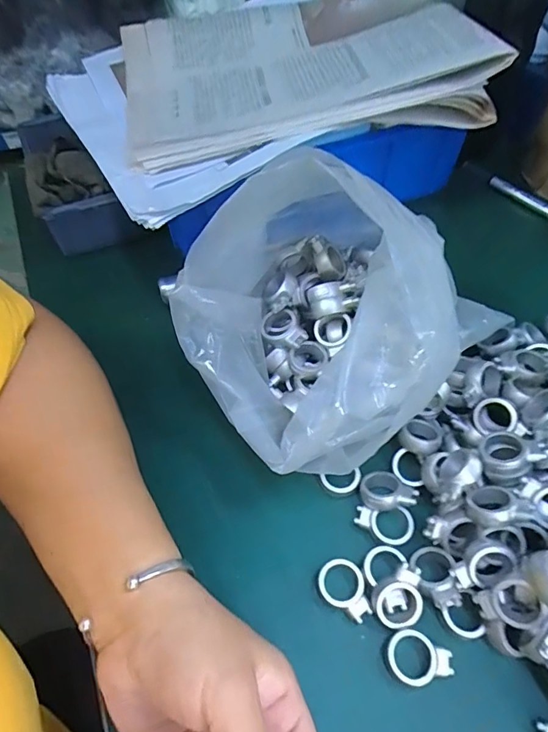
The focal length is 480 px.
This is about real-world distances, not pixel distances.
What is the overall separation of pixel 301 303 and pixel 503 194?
0.855ft

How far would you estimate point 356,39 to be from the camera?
382 mm

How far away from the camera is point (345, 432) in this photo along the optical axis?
27.6cm

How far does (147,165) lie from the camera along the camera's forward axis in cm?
35.9

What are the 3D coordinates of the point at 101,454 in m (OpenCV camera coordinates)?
(-0.096, 0.049, 0.265)

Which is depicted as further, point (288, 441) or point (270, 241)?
point (270, 241)

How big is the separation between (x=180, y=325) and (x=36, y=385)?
87 millimetres

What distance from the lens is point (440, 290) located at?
0.237 meters

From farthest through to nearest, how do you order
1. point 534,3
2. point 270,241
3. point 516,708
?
point 534,3, point 270,241, point 516,708

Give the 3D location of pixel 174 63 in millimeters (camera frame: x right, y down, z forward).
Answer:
(-84, -256, 403)

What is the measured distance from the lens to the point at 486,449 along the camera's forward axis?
0.285 metres

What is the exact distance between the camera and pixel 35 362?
0.914 ft

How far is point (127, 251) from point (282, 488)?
28.9 centimetres

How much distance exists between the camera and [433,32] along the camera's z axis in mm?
347

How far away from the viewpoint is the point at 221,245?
0.928 ft

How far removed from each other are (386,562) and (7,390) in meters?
0.236

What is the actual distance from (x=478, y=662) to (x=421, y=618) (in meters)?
0.035

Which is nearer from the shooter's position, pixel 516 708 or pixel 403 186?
pixel 516 708

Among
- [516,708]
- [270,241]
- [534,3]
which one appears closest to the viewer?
[516,708]

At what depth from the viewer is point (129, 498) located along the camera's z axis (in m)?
0.254

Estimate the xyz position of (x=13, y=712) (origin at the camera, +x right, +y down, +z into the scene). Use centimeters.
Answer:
(-11.2, 14.8, 20.4)

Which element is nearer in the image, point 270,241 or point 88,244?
point 270,241
